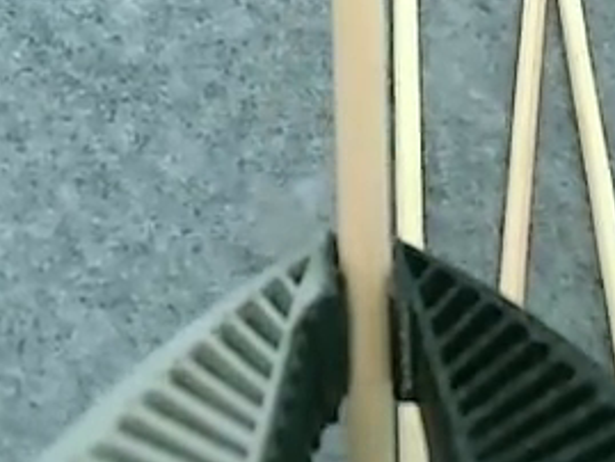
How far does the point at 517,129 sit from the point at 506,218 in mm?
23

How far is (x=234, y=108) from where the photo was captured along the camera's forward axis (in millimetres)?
229

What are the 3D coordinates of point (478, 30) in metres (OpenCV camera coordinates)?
(0.043, -0.051, 0.258)

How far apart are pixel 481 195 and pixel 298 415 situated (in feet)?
0.458

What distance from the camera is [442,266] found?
4.89 inches

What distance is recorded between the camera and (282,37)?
0.781 feet

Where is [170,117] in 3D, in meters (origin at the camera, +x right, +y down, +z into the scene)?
(-0.029, -0.024, 0.225)

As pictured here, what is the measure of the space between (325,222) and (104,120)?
0.051 m

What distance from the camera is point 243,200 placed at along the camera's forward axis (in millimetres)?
224

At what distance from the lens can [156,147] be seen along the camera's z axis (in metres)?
0.222

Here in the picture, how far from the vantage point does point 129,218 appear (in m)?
0.216

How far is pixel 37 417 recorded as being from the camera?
0.201 m

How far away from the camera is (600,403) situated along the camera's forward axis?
0.098 meters

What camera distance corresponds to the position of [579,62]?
25.8cm

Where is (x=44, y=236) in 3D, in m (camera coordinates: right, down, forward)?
(-0.050, 0.001, 0.211)

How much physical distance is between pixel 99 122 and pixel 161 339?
0.154 feet

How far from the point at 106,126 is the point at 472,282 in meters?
0.120
